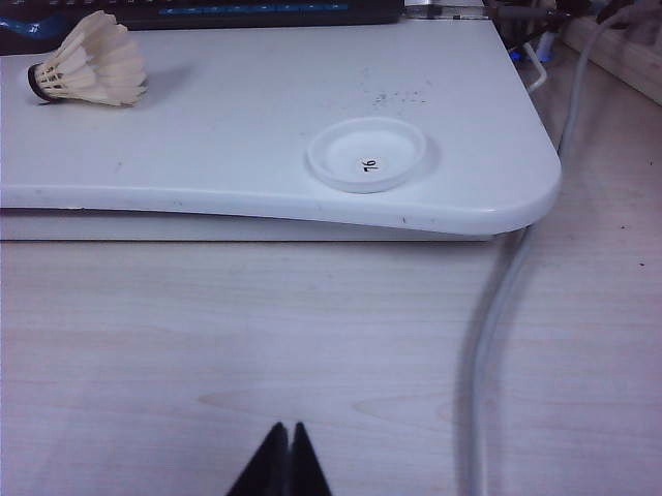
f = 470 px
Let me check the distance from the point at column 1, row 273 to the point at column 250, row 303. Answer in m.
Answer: 0.170
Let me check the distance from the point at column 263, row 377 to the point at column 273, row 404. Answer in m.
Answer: 0.016
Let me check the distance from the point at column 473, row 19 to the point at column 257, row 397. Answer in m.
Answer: 0.379
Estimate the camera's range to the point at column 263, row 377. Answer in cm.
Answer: 23.8
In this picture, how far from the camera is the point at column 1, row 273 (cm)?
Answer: 30.5
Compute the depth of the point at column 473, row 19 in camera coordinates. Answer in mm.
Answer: 428
